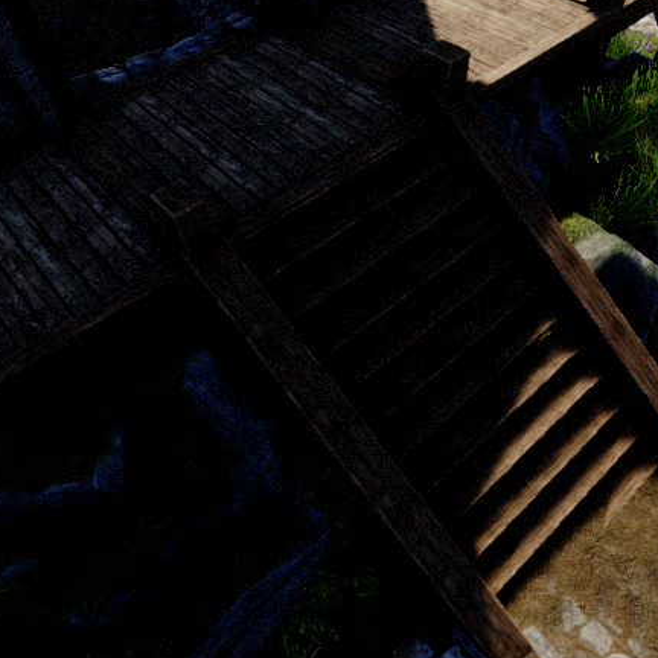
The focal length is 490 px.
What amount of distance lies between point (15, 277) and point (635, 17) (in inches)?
319

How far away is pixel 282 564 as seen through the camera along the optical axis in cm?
370

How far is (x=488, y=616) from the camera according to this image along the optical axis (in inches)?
155

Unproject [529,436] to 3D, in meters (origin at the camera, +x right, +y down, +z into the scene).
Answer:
(2.00, 1.08, 4.64)

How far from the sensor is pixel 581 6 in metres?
6.47

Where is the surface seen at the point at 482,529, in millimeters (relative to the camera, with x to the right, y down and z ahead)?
(1451, 1901, 4334)

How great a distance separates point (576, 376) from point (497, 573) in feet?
7.18

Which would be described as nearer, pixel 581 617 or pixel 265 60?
pixel 581 617

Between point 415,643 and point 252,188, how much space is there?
4.46 meters

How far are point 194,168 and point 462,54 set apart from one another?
110 inches

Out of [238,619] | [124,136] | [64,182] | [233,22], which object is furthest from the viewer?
[233,22]

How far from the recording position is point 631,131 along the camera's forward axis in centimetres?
631

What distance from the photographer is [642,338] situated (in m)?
5.59

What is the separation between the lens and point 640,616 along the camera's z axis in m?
4.10

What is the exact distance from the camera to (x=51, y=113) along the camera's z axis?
525cm

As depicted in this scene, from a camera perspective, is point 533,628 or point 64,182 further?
point 64,182

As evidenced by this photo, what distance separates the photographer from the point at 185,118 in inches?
223

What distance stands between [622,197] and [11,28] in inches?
252

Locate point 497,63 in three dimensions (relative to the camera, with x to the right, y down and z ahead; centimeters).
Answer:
(194, -297, 581)

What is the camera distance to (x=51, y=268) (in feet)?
14.4

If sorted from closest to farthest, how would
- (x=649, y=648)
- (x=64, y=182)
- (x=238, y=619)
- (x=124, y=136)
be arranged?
(x=238, y=619) < (x=649, y=648) < (x=64, y=182) < (x=124, y=136)

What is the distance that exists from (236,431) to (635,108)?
6.44m

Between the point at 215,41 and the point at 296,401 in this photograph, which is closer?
the point at 296,401
